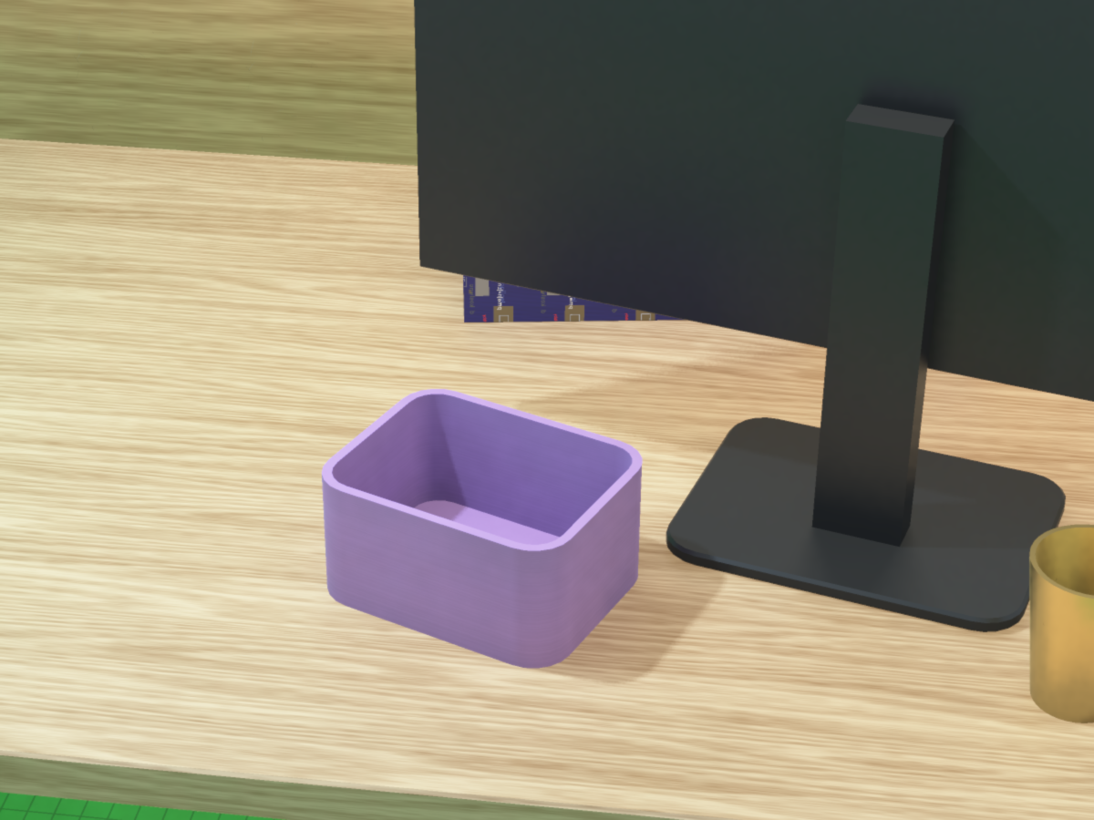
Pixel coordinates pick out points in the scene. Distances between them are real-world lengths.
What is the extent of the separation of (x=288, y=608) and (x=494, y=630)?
0.13 metres

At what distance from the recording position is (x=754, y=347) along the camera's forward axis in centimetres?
162.4

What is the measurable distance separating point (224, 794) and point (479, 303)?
1.668 feet

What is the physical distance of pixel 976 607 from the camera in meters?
1.35

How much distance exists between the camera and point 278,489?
4.802 feet

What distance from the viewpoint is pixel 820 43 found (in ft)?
4.22

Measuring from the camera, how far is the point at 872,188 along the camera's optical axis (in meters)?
1.29

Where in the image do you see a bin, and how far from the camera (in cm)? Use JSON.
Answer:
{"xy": [494, 494], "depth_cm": 142.7}

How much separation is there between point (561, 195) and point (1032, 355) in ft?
0.97

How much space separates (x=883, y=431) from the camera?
53.66 inches

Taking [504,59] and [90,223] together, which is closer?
[504,59]

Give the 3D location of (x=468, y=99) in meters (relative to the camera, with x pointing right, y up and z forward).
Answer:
(-0.047, 0.186, 1.392)

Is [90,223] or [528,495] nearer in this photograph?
[528,495]

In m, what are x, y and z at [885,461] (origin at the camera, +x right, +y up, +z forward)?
(0.201, -0.031, 1.373)

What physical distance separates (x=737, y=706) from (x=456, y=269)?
0.35m

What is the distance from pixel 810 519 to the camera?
1.42 m

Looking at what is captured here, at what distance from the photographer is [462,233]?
56.74 inches

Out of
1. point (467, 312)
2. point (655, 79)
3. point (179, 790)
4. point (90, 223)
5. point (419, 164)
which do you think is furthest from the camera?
point (90, 223)
